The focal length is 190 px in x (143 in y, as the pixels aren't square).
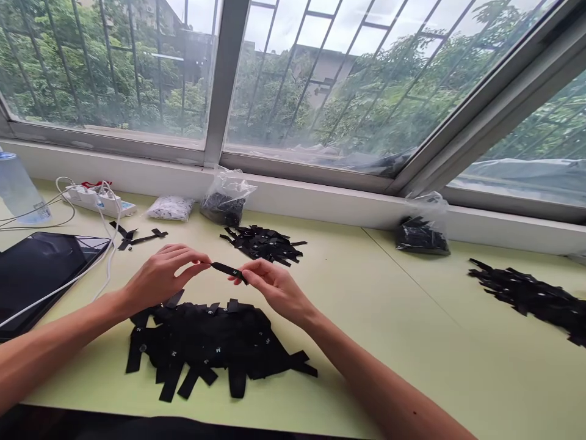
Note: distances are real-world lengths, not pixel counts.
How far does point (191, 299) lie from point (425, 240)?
72.9 cm

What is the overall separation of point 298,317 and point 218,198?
347 millimetres

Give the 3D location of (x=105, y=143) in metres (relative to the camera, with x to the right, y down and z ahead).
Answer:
(-0.584, -0.330, 0.453)

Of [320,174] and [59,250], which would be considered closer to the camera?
[59,250]

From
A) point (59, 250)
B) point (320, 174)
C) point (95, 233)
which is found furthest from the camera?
point (320, 174)

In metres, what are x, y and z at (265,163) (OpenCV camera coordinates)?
(-0.091, -0.252, 0.638)

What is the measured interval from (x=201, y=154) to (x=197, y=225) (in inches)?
12.20

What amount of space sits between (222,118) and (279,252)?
507mm

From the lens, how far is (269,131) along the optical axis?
453.9cm

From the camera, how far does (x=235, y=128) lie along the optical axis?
5.348 m

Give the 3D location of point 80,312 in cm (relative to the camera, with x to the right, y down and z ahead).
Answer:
(-26.1, 15.8, 17.6)

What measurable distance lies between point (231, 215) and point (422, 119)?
1881 mm

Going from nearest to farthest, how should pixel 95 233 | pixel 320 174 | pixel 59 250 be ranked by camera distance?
pixel 95 233
pixel 59 250
pixel 320 174

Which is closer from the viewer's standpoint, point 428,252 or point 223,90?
point 223,90

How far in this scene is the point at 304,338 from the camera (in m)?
0.339

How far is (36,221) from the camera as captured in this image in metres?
0.288

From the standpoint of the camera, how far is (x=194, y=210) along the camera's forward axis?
542 mm

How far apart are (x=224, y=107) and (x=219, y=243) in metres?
0.482

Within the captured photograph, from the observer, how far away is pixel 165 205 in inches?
18.18

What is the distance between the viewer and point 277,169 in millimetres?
653

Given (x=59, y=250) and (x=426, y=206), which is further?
(x=426, y=206)

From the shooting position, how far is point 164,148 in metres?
0.516

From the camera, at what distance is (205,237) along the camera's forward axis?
0.461 m
